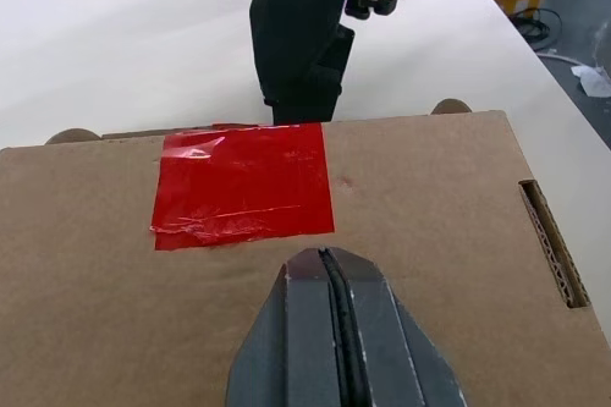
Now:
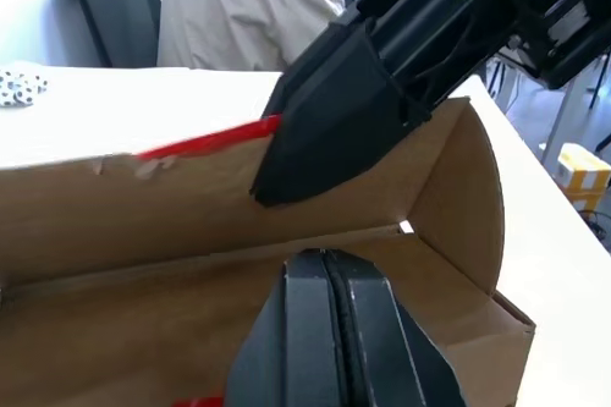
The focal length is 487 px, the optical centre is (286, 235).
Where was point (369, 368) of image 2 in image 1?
on the gripper
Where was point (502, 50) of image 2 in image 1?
out of view
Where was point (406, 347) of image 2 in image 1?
on the gripper
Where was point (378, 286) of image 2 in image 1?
on the gripper
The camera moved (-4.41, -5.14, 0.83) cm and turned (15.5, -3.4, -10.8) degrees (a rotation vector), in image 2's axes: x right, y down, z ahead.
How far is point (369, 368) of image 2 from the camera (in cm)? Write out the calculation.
Same point in image 1: it moves with the camera, so can't triangulate
Depth ≈ 6.1 cm
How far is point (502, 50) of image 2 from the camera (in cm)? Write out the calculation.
Same point in image 1: out of view, so can't triangulate
Depth ≈ 11.8 cm
